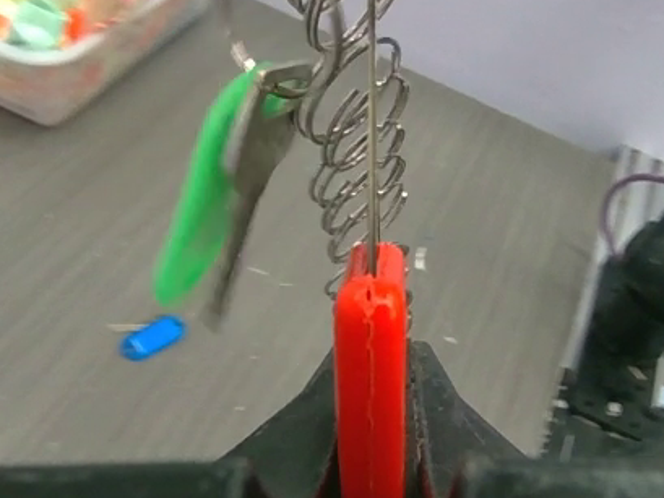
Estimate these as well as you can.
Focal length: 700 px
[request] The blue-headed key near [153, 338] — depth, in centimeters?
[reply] 52.4
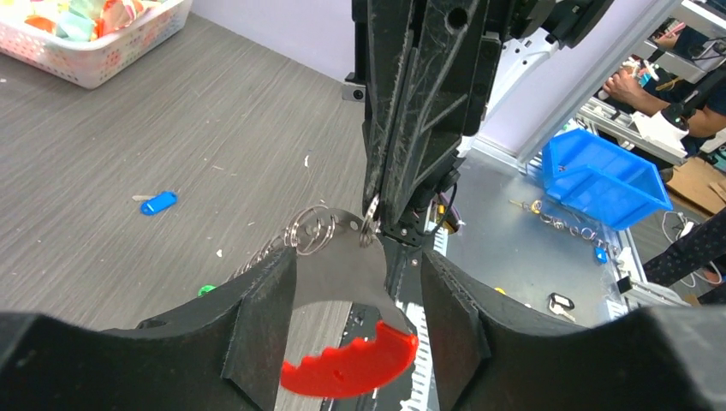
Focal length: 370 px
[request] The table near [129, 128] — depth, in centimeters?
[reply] 56.3
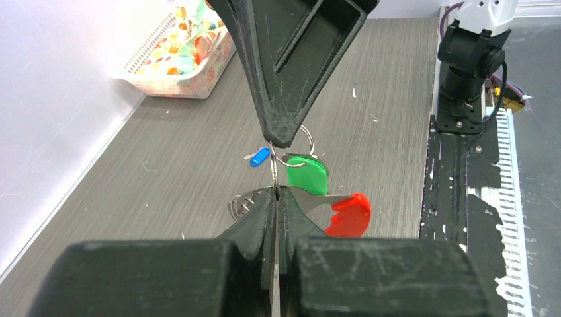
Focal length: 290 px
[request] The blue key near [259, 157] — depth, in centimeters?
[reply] 56.3
